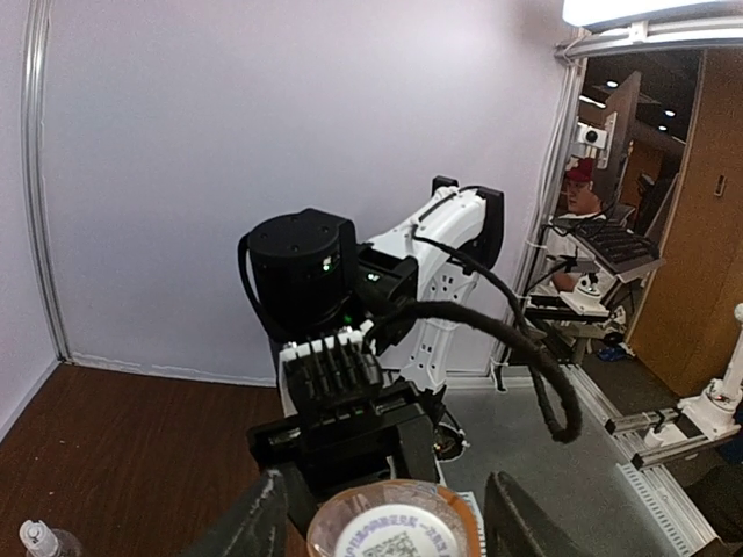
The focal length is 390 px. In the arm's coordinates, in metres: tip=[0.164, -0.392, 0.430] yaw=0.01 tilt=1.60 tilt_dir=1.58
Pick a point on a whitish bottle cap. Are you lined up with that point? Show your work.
Whitish bottle cap: pixel (390, 528)
Spot straight below the gripper: (373, 548)
Gap right in the image ~ 0.005 m
Gap up in the image ~ 0.008 m
Image right, in the arm's axes = (cos(yaw), sin(yaw)) = (cos(0.01), sin(0.01)) = (1.000, 0.010)
Image up, in the arm's axes = (-sin(yaw), cos(yaw)) = (-0.010, 1.000)
Move = gap right * image right + gap up * image up = 0.005 * (1.000, 0.010) + 0.008 * (-0.010, 1.000) = (0.005, 0.008) m
Goal = tip + move = (0.164, -0.392) + (0.005, 0.008) = (0.169, -0.384) m
Length of the move = sqrt(0.005**2 + 0.008**2) = 0.009 m
Lined up (within 0.02 m)? 0.009 < 0.02, so yes
